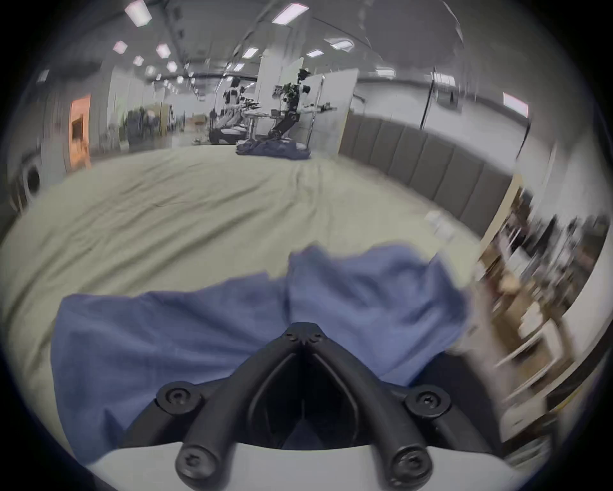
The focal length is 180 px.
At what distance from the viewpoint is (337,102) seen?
2355 millimetres

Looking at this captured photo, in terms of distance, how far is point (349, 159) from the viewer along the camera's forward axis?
1153 mm

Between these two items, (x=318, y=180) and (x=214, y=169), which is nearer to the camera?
(x=214, y=169)

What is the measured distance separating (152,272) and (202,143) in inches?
158.98

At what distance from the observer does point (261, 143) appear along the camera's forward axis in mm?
701

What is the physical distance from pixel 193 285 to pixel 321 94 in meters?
3.852

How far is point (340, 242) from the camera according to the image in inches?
11.32

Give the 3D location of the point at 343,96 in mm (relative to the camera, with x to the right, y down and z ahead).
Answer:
(592, -2399, 2221)

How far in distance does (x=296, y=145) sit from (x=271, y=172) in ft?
1.466

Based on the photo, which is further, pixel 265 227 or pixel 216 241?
pixel 265 227

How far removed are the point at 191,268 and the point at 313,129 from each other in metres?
3.690

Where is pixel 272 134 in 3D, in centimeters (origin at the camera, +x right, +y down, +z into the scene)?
(-50.0, -165.3, 232.1)

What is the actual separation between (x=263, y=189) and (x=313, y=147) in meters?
3.313

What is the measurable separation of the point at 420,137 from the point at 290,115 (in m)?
2.153

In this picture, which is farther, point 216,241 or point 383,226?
point 383,226

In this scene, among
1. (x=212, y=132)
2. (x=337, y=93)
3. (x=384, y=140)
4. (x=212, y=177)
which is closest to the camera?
(x=212, y=177)

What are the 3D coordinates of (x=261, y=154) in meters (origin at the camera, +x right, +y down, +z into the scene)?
(-0.190, -0.382, 0.683)

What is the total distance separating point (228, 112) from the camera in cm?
289.1

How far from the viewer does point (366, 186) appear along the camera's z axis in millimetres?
650

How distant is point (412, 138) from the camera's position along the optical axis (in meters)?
0.754

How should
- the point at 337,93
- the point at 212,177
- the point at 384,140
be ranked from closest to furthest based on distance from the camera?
the point at 212,177, the point at 384,140, the point at 337,93

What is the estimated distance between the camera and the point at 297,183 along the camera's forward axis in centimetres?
45.9

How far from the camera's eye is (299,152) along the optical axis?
0.780 meters
